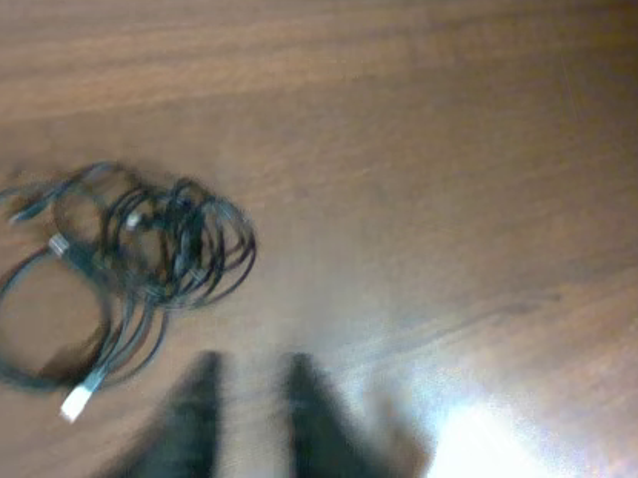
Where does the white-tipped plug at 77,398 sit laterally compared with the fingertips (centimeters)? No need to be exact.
left 13 centimeters
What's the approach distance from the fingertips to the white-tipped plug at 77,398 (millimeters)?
184 millimeters
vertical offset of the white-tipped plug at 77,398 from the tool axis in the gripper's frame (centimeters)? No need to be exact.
down 21 centimeters
